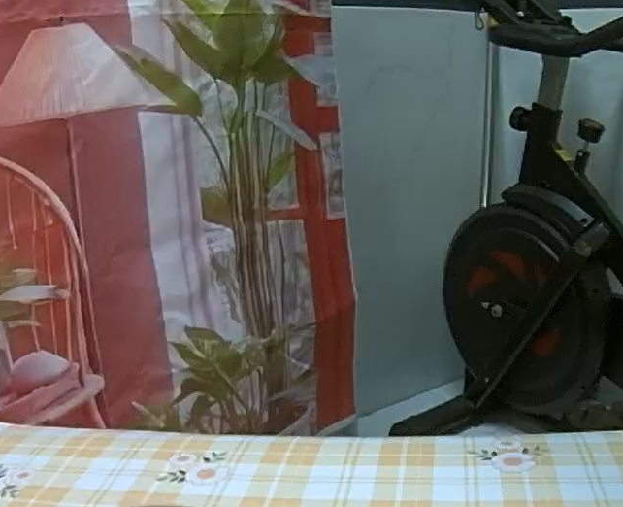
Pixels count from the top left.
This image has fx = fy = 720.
Q: Is the camera more than 21 inches away from the point at (9, 256)? Yes or no?
A: yes
Q: Is the camera more than 30 inches away from the point at (458, 25)? Yes or no?
A: yes
Q: Is the camera more than 30 inches away from the point at (388, 148)? Yes or no?
A: yes
Q: Is the camera more than 100 inches away from the point at (553, 422)? Yes or no?
A: no
Q: Is the camera more than 40 inches away from the point at (0, 137)? Yes or no?
A: no
Q: Is the camera more than 60 inches away from the point at (247, 352)? Yes or no?
A: no
Q: is the camera less than 10 inches away from the point at (396, 471)
Yes or no?
A: no
